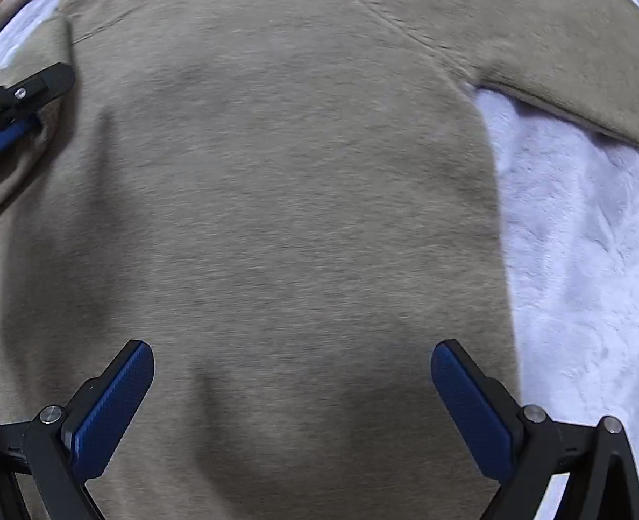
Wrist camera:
**Question:** What depth does the camera see the spot at (173, 224) at, in cm?
**Answer:** Roughly 15.4 cm.

**Question:** What depth does the camera see the spot at (305, 356) at, in cm?
**Answer:** Roughly 14.4 cm.

**Question:** What depth does the camera see the spot at (168, 48) at, in cm?
**Answer:** Roughly 15.8 cm.

**Question:** What depth does the camera see the spot at (22, 220) at, in cm?
**Answer:** Roughly 16.4 cm.

**Question:** What depth does the camera see the spot at (293, 275) at, in cm?
**Answer:** Roughly 14.7 cm.

**Question:** What depth does the camera see the spot at (516, 97) at, in cm?
**Answer:** Roughly 13.8 cm.

**Question:** Let me know the depth of the spot at (341, 321). Report lengths in cm.
**Answer:** 14.3 cm from the camera.

